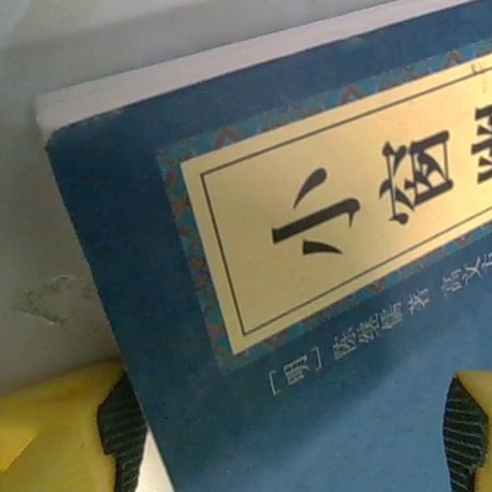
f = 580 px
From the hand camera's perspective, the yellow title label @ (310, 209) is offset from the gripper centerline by 3.2 cm up.
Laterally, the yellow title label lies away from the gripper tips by 0.2 cm to the right.
